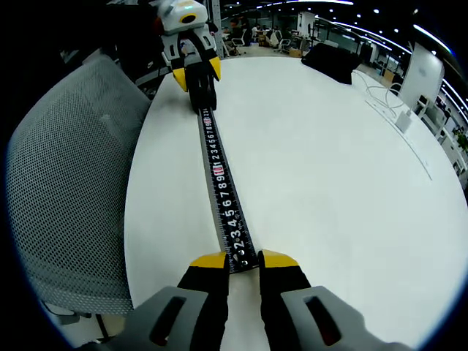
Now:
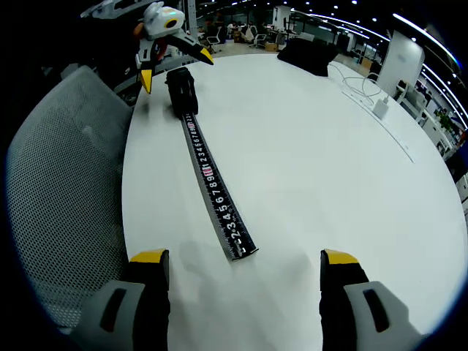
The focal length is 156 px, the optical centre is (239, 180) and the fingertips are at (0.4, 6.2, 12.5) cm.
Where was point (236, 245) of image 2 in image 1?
[238, 256]
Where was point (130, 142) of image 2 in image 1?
[144, 133]
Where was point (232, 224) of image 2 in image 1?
[236, 233]
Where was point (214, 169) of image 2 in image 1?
[226, 168]
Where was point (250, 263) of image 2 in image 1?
[250, 278]
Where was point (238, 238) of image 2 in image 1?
[241, 249]
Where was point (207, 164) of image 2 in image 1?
[219, 163]
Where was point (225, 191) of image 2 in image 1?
[234, 194]
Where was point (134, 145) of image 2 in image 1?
[147, 137]
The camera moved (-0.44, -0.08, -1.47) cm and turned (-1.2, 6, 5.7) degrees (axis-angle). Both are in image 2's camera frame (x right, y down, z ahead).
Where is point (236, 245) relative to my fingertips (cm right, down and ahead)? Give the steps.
Match in image 1: (238, 256)
Lens distortion: small
With the camera's turn undone = (238, 256) rotated by (1.2, -6, -5.7) degrees = (229, 253)
Parallax in y = 253 - 245 = 8 px, too small to triangulate
Depth by eye ≈ 12.9 cm
Right of the camera ≈ -0.2 cm
Down from the camera ≈ 5.7 cm
Offset = (right, down, depth) - fingertips = (-0.2, 5.7, 12.9) - (0.4, 6.2, 12.5) = (-0.6, -0.5, 0.4) cm
Between the fingers? yes
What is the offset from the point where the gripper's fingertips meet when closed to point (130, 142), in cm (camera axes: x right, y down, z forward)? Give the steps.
Match in image 1: (144, 133)
Lens distortion: too large to triangulate
Depth by eye ≈ 23.2 cm
Right of the camera ≈ -20.2 cm
Down from the camera ≈ -7.0 cm
Offset = (right, down, depth) - fingertips = (-20.2, -7.0, 23.2) - (0.4, 6.2, 12.5) = (-20.6, -13.2, 10.7) cm
Between the fingers? no
